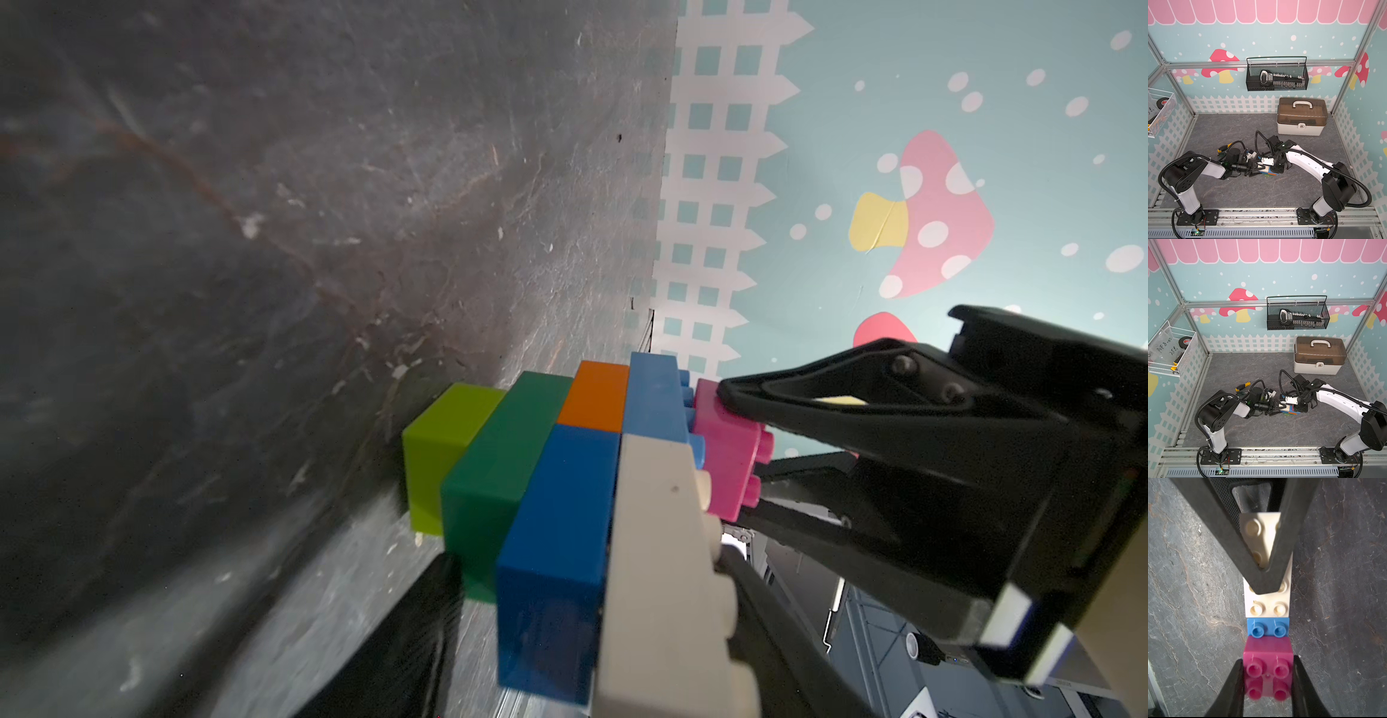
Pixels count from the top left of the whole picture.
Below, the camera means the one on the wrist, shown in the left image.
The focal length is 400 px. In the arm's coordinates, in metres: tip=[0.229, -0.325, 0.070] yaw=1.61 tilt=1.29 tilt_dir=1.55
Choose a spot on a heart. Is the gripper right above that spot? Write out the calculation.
Heart: pixel (535, 473)
Going straight down, the gripper lands at: (488, 548)
Error right in the picture ≈ 0.015 m
Error up in the picture ≈ 0.011 m
Picture right, in the arm's axes = (cos(yaw), sin(yaw)) = (cos(1.61), sin(1.61)) = (-0.039, 0.999)
Picture up, in the arm's axes = (-sin(yaw), cos(yaw)) = (-0.999, -0.039)
Move = error right * picture right + error up * picture up = 0.015 * (-0.039, 0.999) + 0.011 * (-0.999, -0.039) = (-0.012, 0.015) m
Target = tip + move = (0.229, -0.325) + (-0.012, 0.015) = (0.217, -0.310) m
Length of the move = sqrt((-0.012)^2 + 0.015^2) = 0.019 m
Lined up (within 0.02 m)? 0.019 < 0.02, so yes
